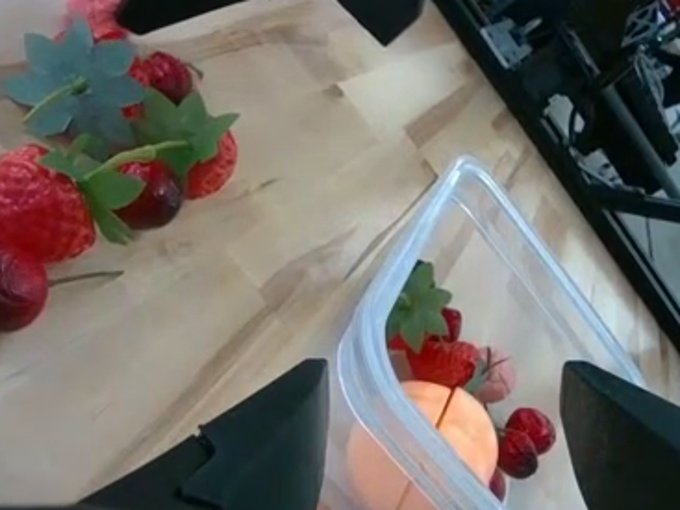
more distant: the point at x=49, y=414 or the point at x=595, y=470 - the point at x=49, y=414
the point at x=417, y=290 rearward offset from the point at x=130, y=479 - 20.1 cm
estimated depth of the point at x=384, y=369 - 16.2 cm
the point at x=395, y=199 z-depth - 36.0 cm
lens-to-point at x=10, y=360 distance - 16.0 cm
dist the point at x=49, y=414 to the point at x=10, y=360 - 1.7 cm
